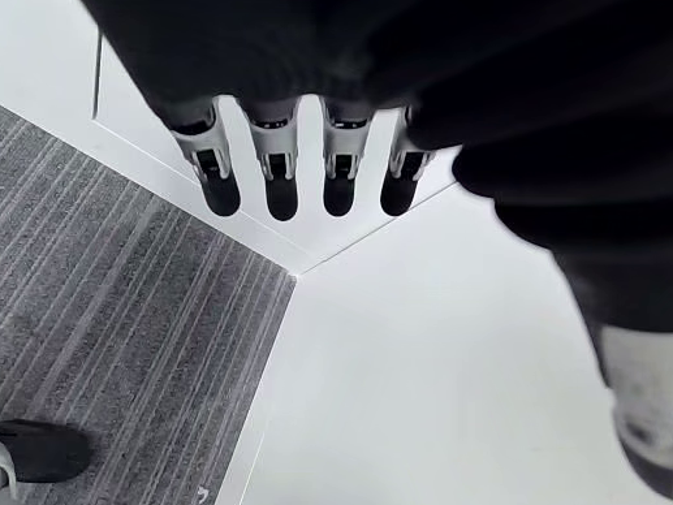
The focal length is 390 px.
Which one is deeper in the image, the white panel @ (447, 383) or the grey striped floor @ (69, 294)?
The grey striped floor is further away.
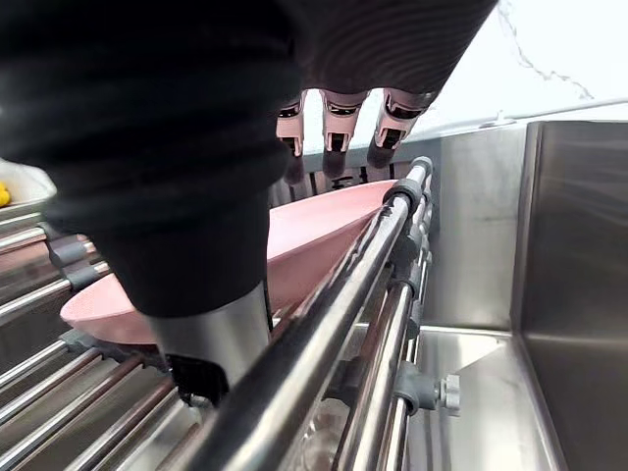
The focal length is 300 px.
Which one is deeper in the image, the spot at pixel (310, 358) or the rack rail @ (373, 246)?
The rack rail @ (373, 246) is further away.
